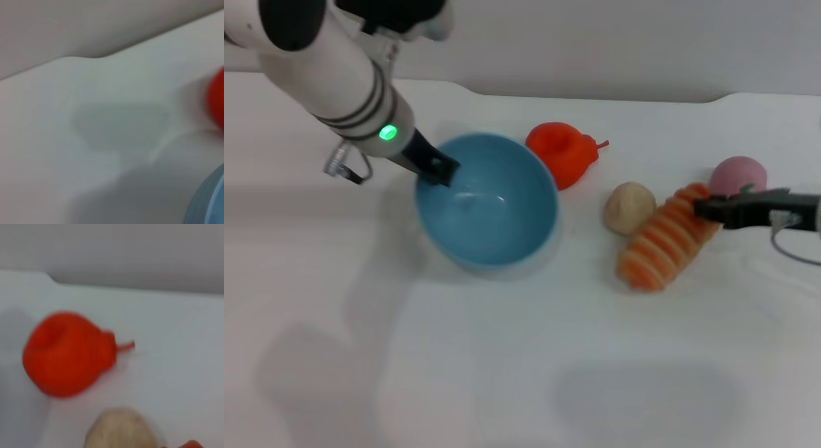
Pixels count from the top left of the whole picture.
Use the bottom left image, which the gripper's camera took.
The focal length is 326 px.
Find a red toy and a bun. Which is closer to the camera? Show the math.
Red toy: at (68, 354), depth ≈ 28.5 cm
Bun: at (119, 437), depth ≈ 22.9 cm
Comparison: 22.9 < 28.5
Closer: bun
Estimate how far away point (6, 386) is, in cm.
35.5
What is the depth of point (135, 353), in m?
0.332
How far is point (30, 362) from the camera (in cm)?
29.4
